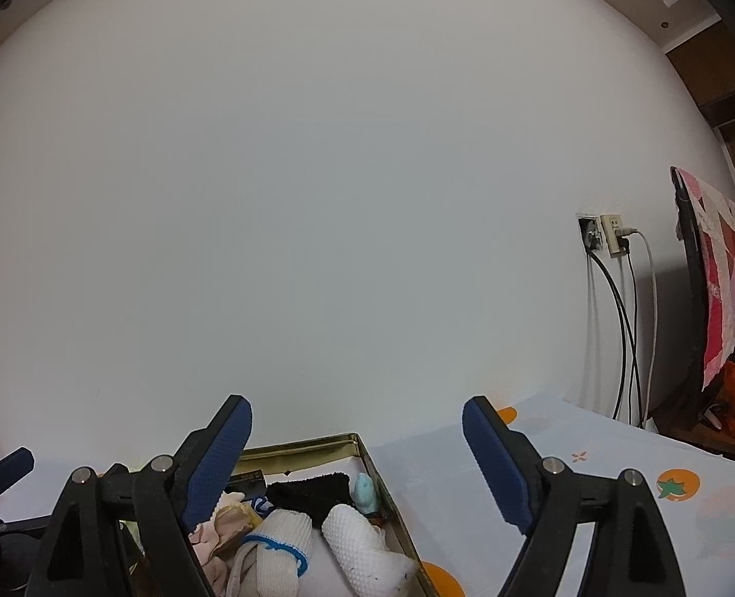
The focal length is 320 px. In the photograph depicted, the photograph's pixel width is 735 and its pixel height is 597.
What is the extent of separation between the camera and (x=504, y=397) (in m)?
0.463

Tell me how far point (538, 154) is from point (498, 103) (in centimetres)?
12.3

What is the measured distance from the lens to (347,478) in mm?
302

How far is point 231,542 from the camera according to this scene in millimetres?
168

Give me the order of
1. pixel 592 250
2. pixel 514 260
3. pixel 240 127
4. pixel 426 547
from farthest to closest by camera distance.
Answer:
pixel 592 250
pixel 514 260
pixel 240 127
pixel 426 547

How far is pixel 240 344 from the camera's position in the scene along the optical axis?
1.291ft

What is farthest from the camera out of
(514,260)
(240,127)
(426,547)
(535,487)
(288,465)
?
(514,260)

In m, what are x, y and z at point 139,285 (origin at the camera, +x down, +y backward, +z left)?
(-0.023, -0.368, 0.331)

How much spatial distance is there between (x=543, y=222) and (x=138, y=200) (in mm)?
672

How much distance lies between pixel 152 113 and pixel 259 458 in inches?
21.81

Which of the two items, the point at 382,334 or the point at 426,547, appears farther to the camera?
the point at 382,334

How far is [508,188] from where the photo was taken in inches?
18.51

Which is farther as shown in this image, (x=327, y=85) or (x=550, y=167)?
(x=550, y=167)

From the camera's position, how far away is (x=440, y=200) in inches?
17.47

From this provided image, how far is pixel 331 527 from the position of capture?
19.9 centimetres

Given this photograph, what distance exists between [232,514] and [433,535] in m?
0.169

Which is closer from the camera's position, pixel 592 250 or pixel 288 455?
pixel 288 455

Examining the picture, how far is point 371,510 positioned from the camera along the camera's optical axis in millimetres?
236

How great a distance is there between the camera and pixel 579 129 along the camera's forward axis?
0.526 meters

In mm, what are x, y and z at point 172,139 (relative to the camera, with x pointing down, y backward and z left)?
(-251, -367, 295)

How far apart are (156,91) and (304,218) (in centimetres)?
37.0

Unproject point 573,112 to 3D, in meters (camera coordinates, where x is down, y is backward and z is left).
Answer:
(-0.451, -0.527, -0.494)

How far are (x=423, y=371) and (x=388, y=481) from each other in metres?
0.171
